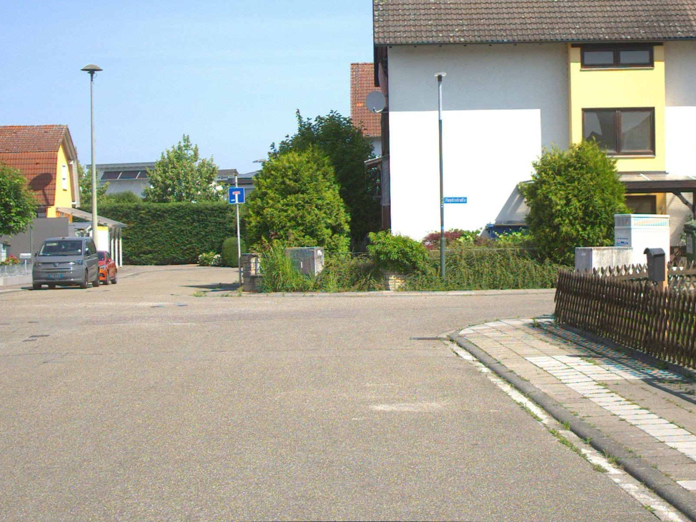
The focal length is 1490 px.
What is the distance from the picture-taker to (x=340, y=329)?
72.1 ft

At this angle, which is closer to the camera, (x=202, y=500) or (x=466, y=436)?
(x=202, y=500)

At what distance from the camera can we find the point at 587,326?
815 inches

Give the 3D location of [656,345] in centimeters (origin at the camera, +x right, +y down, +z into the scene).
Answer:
(344, 93, 1660)

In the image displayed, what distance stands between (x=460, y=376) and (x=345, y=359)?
2113 millimetres

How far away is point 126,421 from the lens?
11511mm

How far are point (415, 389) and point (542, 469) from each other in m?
4.59

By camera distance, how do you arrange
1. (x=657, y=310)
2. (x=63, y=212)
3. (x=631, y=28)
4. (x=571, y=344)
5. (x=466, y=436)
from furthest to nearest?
(x=63, y=212), (x=631, y=28), (x=571, y=344), (x=657, y=310), (x=466, y=436)

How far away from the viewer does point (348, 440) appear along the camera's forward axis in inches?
417

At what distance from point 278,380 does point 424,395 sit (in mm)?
1793

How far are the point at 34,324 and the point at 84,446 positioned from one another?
14517 mm

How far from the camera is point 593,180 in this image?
3531 cm

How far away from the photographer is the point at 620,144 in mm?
42033

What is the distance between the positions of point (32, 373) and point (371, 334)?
6.41 metres

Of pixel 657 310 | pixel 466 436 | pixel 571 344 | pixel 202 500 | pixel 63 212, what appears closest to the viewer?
pixel 202 500

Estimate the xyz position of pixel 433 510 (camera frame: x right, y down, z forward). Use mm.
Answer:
(453, 1304, 7858)

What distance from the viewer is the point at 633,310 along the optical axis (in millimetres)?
17819

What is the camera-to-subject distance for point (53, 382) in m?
14.8

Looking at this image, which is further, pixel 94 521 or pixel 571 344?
pixel 571 344

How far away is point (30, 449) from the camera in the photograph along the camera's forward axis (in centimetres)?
1009

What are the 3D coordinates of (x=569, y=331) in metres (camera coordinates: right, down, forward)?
(3.03, 0.95, 20.41)

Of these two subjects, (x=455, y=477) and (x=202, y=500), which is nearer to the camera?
(x=202, y=500)

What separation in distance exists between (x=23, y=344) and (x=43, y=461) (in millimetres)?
10975
